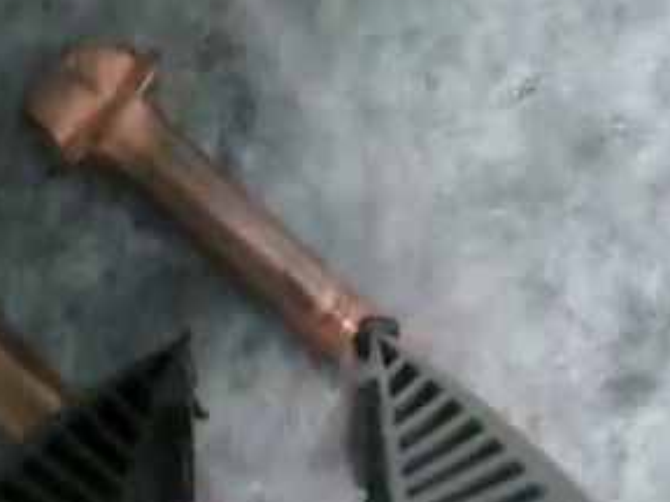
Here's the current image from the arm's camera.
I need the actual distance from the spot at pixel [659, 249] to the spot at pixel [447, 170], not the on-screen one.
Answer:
It comes to 1.4 in.
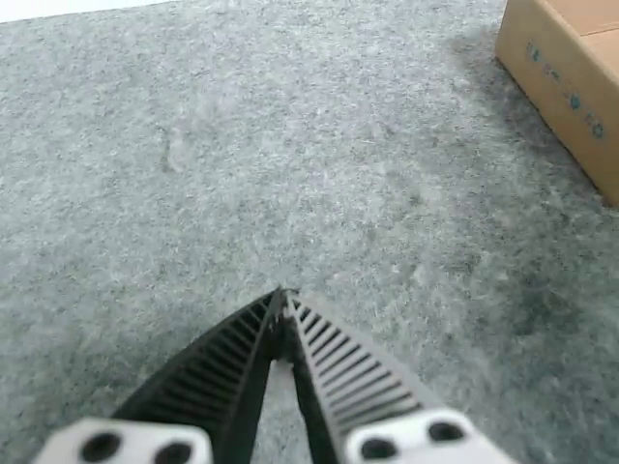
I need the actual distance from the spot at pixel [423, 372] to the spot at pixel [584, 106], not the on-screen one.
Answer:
It comes to 6.4 in.
